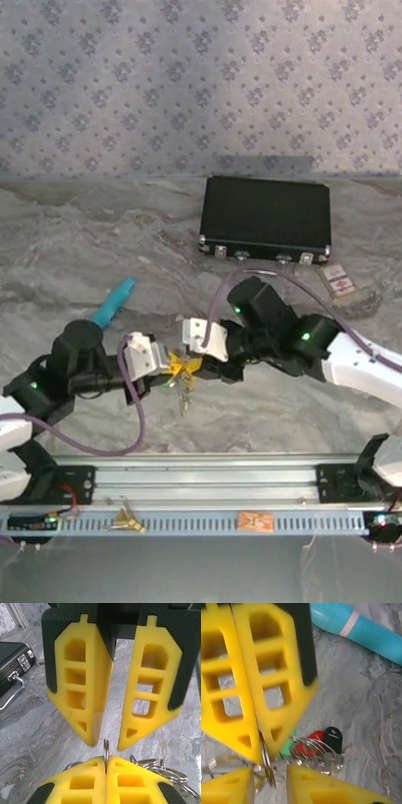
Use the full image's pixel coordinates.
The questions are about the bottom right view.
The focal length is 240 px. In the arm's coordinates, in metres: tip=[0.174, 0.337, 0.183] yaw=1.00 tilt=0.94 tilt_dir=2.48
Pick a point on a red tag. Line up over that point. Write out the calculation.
Red tag: at (311, 745)
Where the gripper would land: (250, 801)
Offset right in the image ≈ 0.062 m
Offset up in the image ≈ 0.052 m
Image right, in the arm's axes = (cos(yaw), sin(yaw)) = (cos(1.00), sin(1.00)) = (0.540, 0.841)
Image up, in the arm's axes = (-sin(yaw), cos(yaw)) = (-0.841, 0.540)
Move = offset right * image right + offset up * image up = 0.062 * (0.540, 0.841) + 0.052 * (-0.841, 0.540) = (-0.010, 0.080) m
New position = tip + move = (0.174, 0.337) + (-0.010, 0.080) = (0.164, 0.417) m
Distance to move = sqrt((-0.010)^2 + 0.080^2) = 0.081 m
Already lined up (within 0.02 m)? 0.081 >= 0.02, so no
